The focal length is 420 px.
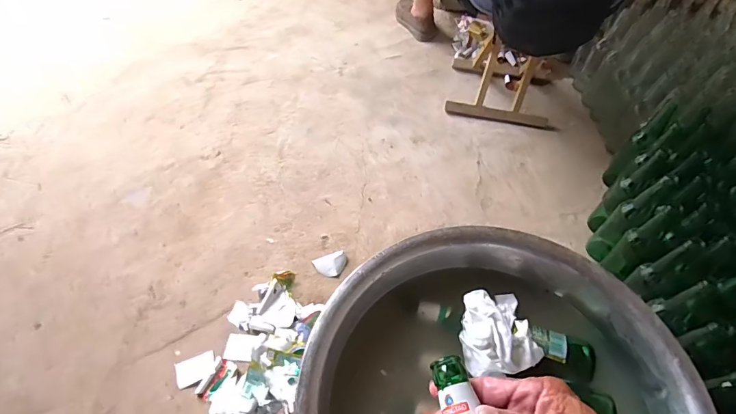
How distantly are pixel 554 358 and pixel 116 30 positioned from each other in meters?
1.639

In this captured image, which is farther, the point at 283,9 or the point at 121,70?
the point at 283,9

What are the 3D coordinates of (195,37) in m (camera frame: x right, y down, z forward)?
(-0.592, -0.584, 1.443)

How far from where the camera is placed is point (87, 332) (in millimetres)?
808

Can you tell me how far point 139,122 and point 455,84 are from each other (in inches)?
37.46

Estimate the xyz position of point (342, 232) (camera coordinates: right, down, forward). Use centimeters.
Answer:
(-6.0, 6.0, 98.7)

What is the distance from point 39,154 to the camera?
3.580 feet

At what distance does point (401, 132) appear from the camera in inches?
47.48

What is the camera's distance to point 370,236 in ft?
3.228

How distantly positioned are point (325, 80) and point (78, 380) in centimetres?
100.1

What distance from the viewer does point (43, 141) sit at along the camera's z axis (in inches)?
44.31

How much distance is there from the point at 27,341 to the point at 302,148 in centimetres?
71.4

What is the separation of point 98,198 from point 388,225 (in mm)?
687

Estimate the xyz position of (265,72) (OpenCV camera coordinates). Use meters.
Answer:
(-0.328, -0.430, 1.335)

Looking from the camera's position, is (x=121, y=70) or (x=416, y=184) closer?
(x=416, y=184)

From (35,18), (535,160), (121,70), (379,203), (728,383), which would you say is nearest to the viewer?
(728,383)

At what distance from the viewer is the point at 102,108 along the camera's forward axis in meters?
1.208

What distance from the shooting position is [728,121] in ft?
3.141

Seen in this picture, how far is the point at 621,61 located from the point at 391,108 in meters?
0.672

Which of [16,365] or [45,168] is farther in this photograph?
[45,168]

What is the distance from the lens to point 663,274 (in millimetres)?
754

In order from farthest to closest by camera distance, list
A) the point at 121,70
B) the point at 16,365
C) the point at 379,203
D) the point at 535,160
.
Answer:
the point at 121,70
the point at 535,160
the point at 379,203
the point at 16,365

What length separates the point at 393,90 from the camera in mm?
1321
